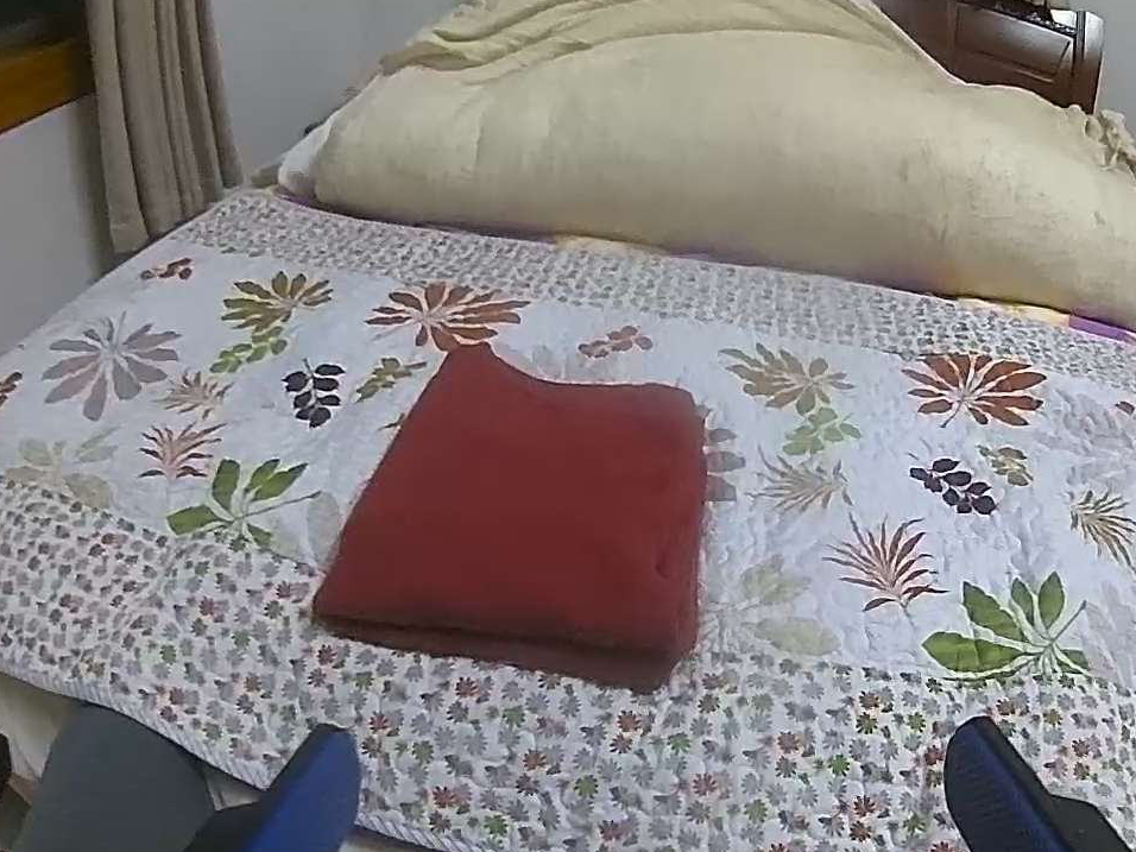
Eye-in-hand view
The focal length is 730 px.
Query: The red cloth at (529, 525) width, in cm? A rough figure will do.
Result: 25 centimetres
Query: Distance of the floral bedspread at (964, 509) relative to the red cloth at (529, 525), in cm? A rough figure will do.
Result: 36 centimetres
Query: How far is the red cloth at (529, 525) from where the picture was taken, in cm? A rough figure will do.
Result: 49 centimetres
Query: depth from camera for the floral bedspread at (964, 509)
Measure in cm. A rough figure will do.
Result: 58 centimetres
